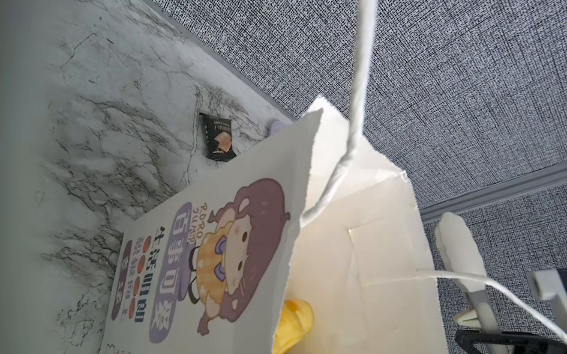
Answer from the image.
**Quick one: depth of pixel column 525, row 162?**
Along the camera's viewing axis, pixel column 525, row 162 is 76.1 cm out.

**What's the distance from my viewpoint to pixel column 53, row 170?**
The distance between the lens and pixel column 53, row 170 is 28.0 cm.

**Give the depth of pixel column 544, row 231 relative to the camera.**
The distance from the camera to pixel column 544, row 231 is 74.7 cm.

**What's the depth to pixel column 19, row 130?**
The distance from the camera to pixel column 19, row 130 comes out to 27.2 cm.

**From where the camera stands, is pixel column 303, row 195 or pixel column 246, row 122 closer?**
Depth-wise, of pixel column 303, row 195 and pixel column 246, row 122, the nearer is pixel column 303, row 195.

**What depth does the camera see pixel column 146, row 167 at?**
Seen from the camera, pixel column 146, row 167 lies at a depth of 35.7 cm.

